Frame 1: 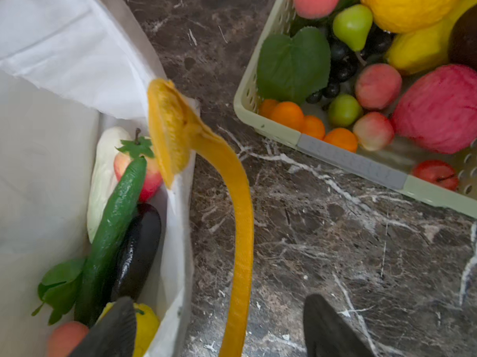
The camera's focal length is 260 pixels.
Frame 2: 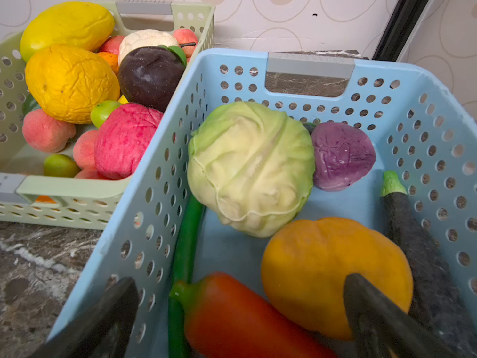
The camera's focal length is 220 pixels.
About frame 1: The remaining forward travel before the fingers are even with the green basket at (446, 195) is 89 mm.
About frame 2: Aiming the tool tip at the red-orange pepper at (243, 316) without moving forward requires 2 mm to the right and 32 mm down.
